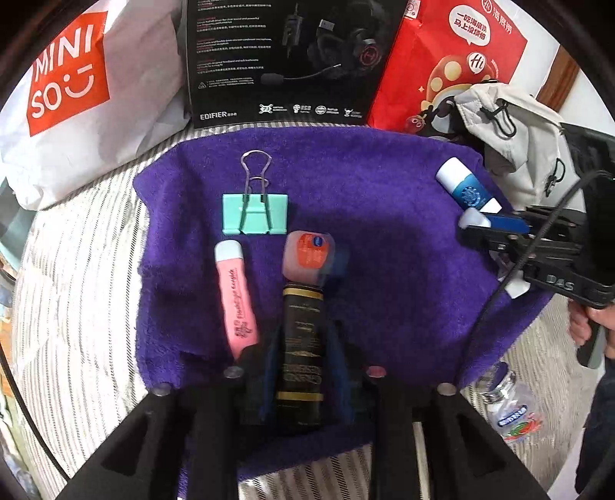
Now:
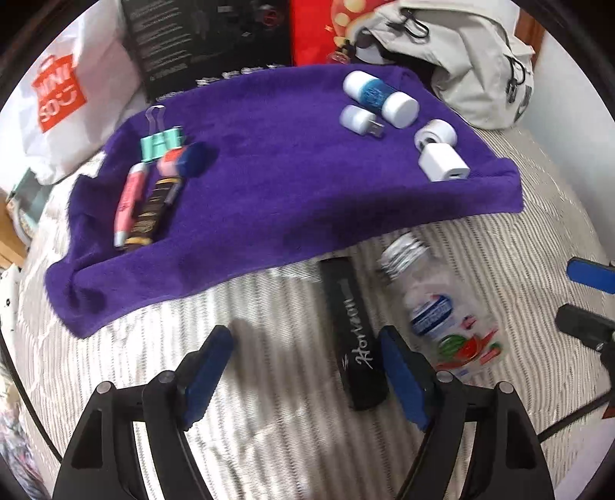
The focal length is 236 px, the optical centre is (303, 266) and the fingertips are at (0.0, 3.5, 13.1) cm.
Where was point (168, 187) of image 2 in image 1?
[317, 308]
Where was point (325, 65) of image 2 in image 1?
[419, 136]
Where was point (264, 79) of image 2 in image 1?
[369, 141]
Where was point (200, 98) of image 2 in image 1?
[293, 145]
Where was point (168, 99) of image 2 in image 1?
[246, 132]
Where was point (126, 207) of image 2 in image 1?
[247, 332]
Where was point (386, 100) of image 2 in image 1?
[484, 205]
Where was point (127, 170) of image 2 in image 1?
[205, 248]
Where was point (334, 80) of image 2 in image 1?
[427, 157]
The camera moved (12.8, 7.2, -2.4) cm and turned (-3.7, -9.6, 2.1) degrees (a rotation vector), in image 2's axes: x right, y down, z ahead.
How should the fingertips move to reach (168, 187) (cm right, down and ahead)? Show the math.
In image 1: (317, 308)
Lens distortion: too large to triangulate
Estimated depth ~ 14.7 cm
Right of the camera ~ -10.0 cm
Down from the camera ~ -5.8 cm
Offset = (right, down, depth) - fingertips = (-10.0, -5.8, 14.7) - (0.0, 3.5, 13.1) = (-10.0, -9.3, 1.6) cm
Between the fingers? no
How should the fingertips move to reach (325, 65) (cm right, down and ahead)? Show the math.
In image 1: (419, 136)
Lens distortion: too large to triangulate
Estimated depth ~ 19.2 cm
Right of the camera ~ 2.4 cm
Down from the camera ~ -22.5 cm
Offset = (right, down, depth) - fingertips = (2.4, -22.5, 19.2) - (0.0, 3.5, 13.1) = (2.4, -26.0, 6.1) cm
Between the fingers? no
